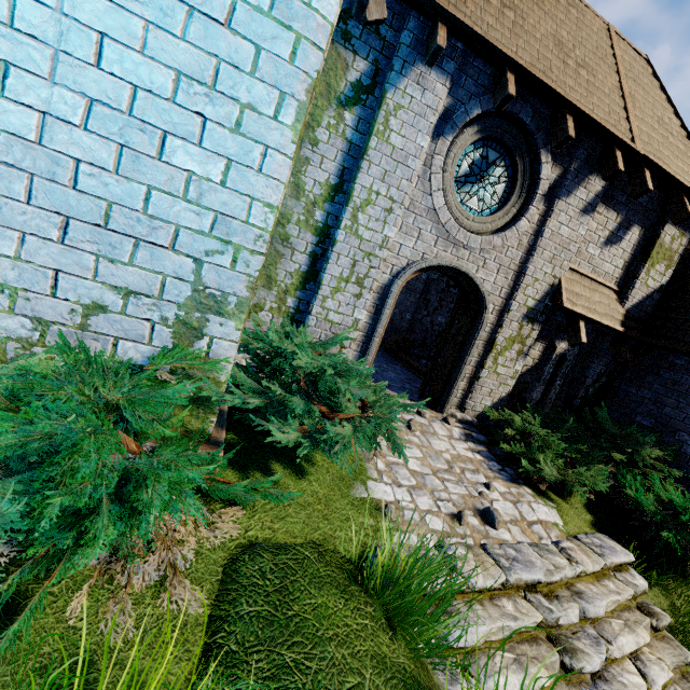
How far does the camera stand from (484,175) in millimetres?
6395

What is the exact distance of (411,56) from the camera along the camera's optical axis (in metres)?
5.18

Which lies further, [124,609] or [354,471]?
[354,471]

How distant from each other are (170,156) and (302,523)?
127 inches

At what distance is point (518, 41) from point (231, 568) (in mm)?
8010

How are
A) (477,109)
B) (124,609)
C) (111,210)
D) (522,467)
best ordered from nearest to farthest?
(124,609) < (111,210) < (477,109) < (522,467)

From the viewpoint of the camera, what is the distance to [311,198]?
5555mm

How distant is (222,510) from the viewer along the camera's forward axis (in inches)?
110

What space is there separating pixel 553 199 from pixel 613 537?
6039 millimetres

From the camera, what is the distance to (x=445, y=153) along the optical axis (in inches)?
236

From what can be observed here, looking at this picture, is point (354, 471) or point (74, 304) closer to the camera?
point (74, 304)

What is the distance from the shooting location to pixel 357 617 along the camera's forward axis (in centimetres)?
230

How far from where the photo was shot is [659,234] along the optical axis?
7.49 metres

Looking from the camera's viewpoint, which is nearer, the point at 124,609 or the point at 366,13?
the point at 124,609

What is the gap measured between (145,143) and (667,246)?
1003 centimetres

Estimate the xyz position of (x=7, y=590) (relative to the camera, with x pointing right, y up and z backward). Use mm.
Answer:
(-1643, -1192, -1677)

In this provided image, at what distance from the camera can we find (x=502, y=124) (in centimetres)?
605

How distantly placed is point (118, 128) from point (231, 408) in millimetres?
3002

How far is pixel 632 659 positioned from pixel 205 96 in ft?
23.1

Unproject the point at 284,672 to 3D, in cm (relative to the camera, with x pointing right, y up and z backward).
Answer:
(-33, -178, -188)

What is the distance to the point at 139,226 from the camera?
8.14ft

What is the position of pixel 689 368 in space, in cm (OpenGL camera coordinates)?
(729, -49, -730)

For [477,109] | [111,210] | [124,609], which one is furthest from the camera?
[477,109]
